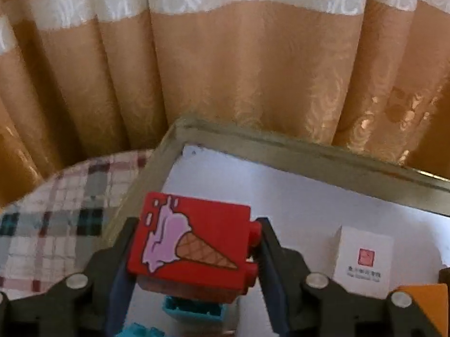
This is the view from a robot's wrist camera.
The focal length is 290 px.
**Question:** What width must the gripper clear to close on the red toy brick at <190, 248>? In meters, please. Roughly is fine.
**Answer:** 0.04 m.

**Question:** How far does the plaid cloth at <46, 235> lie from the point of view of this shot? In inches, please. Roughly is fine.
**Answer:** 8 in.

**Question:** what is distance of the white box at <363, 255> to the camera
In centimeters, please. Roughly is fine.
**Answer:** 15 cm.

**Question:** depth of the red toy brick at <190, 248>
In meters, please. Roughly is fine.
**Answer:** 0.09 m.

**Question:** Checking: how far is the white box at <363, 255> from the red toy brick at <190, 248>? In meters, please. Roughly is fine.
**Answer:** 0.13 m.

